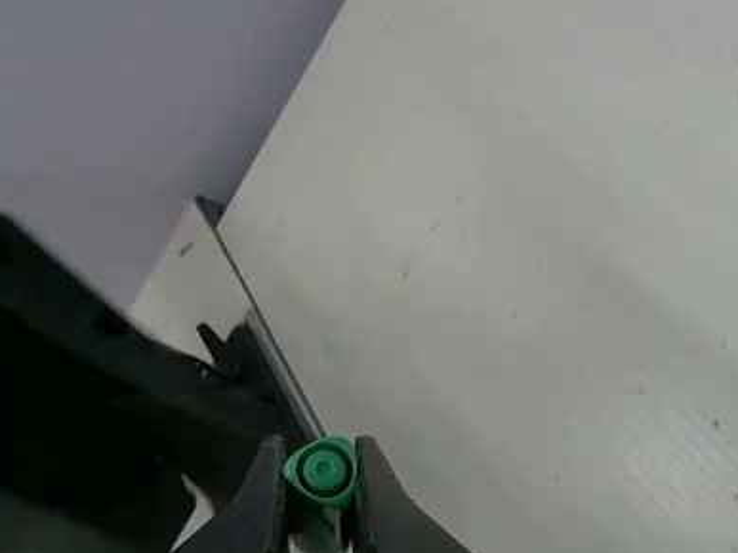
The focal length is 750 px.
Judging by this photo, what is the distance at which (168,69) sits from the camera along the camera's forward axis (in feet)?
2.17

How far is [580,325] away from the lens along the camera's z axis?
36.7 cm

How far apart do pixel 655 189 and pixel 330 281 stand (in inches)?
9.54

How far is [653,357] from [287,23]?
1.565 ft

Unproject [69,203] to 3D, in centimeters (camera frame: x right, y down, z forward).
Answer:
(-27.5, -6.7, 68.3)

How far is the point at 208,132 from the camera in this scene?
703 mm

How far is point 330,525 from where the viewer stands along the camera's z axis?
0.13 m

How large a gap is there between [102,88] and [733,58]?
0.49 m

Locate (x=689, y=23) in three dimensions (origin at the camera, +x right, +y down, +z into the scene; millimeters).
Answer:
(153, -120, 377)

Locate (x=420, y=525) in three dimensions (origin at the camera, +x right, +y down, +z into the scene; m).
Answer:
(0.007, 0.033, 0.097)

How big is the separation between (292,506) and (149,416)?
0.08m

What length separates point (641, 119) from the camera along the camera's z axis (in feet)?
1.25

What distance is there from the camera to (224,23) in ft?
2.16

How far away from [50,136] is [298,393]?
33.0cm

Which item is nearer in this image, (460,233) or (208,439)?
(208,439)

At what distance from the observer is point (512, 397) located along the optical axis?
38.4 centimetres

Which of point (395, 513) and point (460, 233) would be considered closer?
point (395, 513)

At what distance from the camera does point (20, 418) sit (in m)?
0.18

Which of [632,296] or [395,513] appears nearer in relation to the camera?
[395,513]

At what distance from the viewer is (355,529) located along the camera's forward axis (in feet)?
0.41

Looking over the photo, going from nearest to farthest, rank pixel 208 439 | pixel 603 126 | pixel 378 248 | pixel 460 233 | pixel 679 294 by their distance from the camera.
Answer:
1. pixel 208 439
2. pixel 679 294
3. pixel 603 126
4. pixel 460 233
5. pixel 378 248

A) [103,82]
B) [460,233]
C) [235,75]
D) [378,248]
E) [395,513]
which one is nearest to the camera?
[395,513]

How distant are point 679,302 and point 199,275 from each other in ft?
1.48
